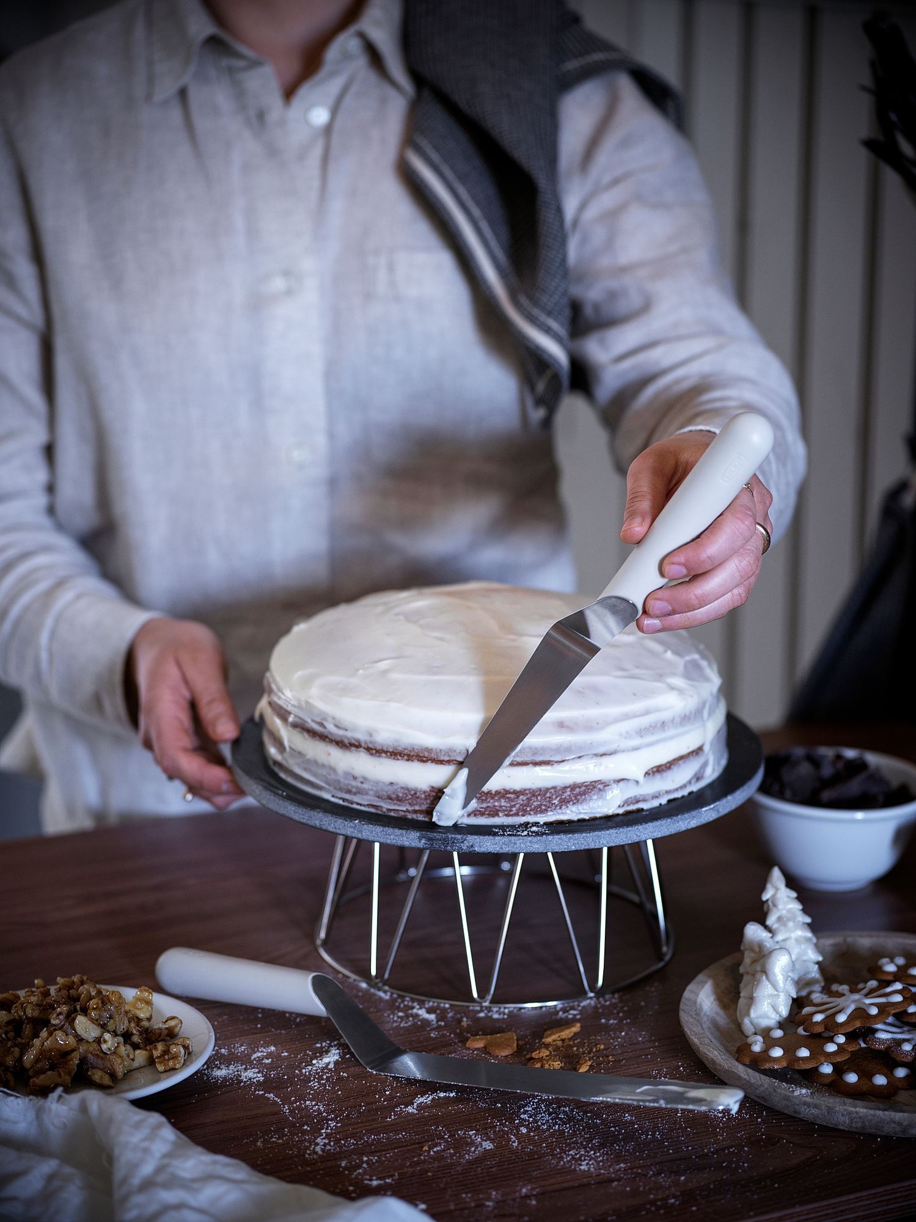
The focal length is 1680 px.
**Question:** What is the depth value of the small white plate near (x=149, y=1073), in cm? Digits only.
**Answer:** 84.7

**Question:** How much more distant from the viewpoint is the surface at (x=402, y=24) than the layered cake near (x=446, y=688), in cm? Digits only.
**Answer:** 43.3

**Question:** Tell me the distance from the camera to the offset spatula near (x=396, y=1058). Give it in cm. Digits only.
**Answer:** 86.4

